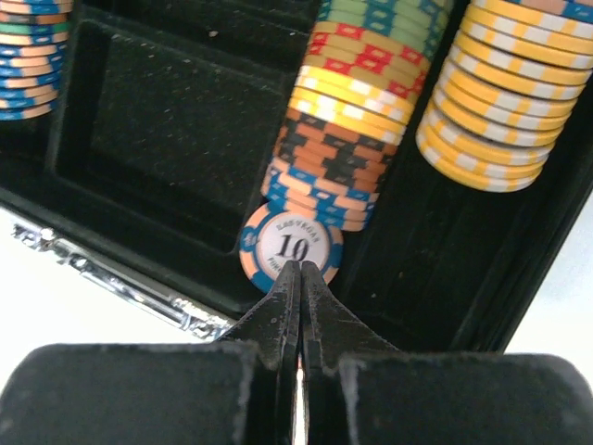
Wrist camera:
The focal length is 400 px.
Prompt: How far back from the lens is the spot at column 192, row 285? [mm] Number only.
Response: 151

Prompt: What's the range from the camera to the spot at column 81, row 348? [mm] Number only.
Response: 34

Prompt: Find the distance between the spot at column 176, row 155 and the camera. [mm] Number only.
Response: 182

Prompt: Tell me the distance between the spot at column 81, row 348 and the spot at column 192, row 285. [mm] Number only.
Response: 120

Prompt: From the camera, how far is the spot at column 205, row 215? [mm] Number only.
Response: 182

